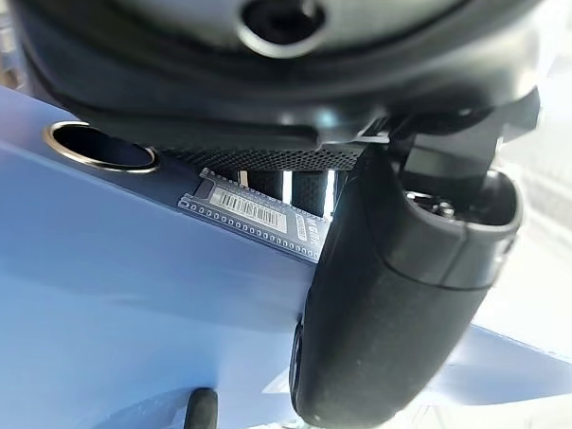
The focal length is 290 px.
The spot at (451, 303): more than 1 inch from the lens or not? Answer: yes
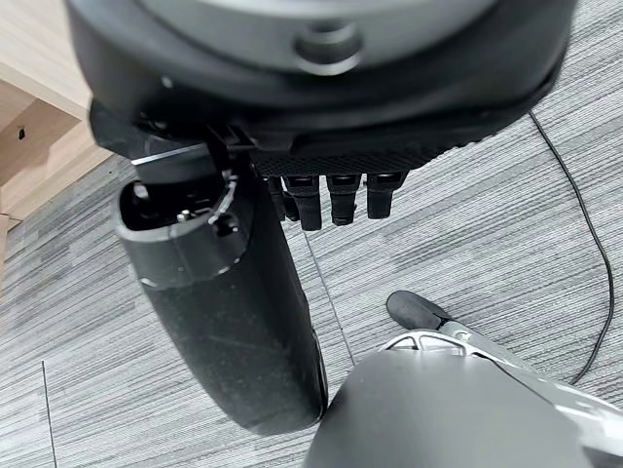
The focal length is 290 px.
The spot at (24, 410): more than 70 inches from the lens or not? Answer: no
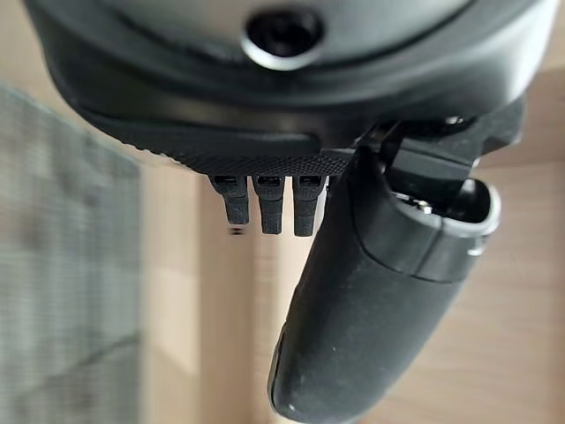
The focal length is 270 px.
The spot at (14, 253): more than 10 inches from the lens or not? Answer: yes
